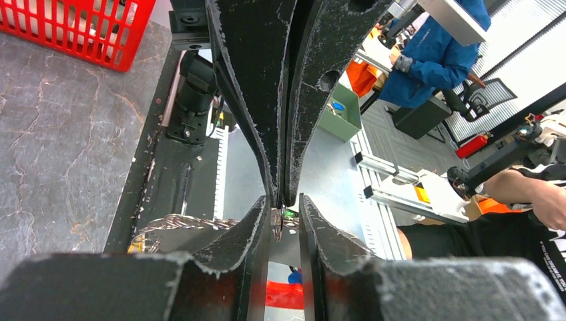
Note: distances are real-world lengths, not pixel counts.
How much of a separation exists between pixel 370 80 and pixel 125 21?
1232 mm

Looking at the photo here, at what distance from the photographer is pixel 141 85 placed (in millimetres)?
559

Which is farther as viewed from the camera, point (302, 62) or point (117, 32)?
point (117, 32)

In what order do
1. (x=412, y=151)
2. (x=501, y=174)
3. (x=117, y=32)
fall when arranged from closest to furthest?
(x=117, y=32) < (x=501, y=174) < (x=412, y=151)

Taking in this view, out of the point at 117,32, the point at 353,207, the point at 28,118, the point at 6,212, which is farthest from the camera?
the point at 353,207

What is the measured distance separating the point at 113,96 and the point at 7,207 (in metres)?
0.240

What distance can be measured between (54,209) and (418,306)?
1.518ft

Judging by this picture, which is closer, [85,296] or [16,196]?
[85,296]

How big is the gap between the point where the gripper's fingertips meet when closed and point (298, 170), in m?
0.021

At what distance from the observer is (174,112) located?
1.800ft

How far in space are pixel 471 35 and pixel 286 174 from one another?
91.2cm

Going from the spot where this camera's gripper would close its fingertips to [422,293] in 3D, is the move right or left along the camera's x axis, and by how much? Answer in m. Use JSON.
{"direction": "right", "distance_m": 0.016}

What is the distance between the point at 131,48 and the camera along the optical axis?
504 millimetres

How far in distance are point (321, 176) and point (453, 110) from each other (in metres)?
3.437

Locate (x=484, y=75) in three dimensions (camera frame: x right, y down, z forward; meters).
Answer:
(2.696, -1.174, 3.901)

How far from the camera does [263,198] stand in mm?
130

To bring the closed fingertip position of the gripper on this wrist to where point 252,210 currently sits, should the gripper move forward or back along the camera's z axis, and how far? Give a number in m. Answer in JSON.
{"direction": "back", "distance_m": 0.037}

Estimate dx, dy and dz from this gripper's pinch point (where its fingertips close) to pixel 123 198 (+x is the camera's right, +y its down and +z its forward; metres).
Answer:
(-0.240, 0.036, 0.272)

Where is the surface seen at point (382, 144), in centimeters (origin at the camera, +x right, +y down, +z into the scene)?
(87.0, -15.1, 265.4)

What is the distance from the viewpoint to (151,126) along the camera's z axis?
52.1 cm

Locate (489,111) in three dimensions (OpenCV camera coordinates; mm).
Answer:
(2418, -596, 3419)

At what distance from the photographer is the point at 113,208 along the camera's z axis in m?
0.406

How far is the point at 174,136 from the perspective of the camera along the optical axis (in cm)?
52.1

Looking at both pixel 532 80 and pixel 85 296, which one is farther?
pixel 532 80

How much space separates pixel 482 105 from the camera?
344.0 cm

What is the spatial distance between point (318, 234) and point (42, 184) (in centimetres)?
43.8

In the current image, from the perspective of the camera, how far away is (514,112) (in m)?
3.455
